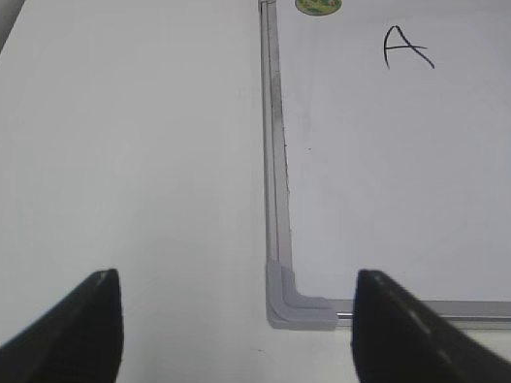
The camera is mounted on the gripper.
[request] How much does the wrist need to advance for the fingertips to be even with the board located at (394,175), in mm?
[reply] Approximately 301 millimetres.
[request] how far left-right is the board located at (394,175) relative to the hand
I need it in mm.
[reply] Right by 151 millimetres.
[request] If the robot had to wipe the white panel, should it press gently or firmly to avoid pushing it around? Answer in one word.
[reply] Gently
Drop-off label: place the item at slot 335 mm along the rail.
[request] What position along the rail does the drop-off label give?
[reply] The label gives 335 mm along the rail.
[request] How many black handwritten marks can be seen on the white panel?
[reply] There is one black handwritten mark.
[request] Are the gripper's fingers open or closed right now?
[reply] Open, spread wide apart
